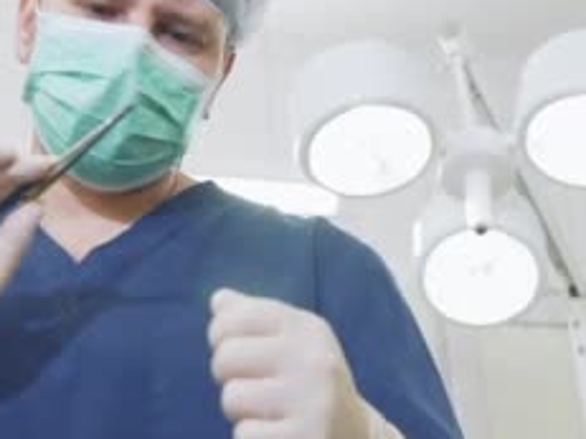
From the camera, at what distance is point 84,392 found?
2.25ft

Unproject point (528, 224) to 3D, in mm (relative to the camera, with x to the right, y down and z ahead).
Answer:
(301, 7, 1460)

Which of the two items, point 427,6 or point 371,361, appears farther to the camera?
point 427,6

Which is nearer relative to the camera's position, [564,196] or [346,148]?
[346,148]

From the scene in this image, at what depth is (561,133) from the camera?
1.40m

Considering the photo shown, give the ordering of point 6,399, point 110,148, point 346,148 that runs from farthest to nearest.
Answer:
point 346,148 → point 110,148 → point 6,399

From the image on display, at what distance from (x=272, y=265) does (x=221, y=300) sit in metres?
0.24

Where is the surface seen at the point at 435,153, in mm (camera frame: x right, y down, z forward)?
(177, -82, 1424)

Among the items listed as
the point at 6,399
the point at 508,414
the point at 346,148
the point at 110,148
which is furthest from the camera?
the point at 508,414

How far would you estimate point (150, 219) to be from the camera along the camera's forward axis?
2.65 ft

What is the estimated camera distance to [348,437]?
0.55m

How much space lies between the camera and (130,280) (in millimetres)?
754

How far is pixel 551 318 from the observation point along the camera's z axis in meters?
2.24

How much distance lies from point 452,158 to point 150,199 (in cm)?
63

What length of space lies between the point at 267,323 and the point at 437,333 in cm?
163

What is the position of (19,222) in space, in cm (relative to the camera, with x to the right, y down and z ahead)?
(-17, 0, 70)

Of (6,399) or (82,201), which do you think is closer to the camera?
(6,399)

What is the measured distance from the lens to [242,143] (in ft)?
7.23

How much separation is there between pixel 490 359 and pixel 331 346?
1668mm

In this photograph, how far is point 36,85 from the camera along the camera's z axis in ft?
2.74

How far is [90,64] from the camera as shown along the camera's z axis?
2.66ft

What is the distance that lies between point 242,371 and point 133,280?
23cm

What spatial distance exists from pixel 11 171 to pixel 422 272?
34.1 inches
